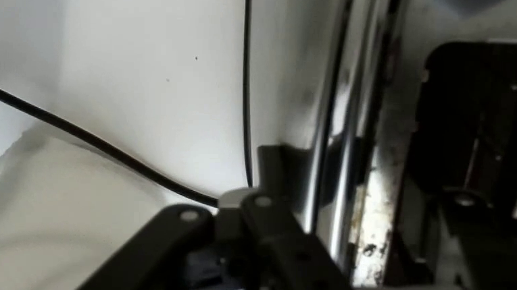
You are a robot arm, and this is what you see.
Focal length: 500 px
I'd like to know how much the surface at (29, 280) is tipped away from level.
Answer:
85 deg
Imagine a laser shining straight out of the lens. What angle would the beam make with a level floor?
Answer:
62 deg
